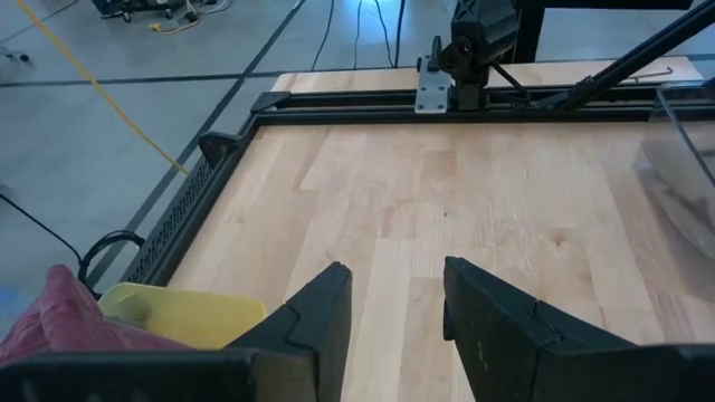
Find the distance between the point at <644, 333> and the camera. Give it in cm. around 33.2 cm
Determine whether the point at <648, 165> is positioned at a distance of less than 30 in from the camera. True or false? true
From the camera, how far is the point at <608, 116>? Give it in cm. around 52.4 cm
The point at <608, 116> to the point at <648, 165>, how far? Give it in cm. around 11.7 cm
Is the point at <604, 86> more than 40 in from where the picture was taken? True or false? false
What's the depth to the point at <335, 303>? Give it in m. around 0.076 m
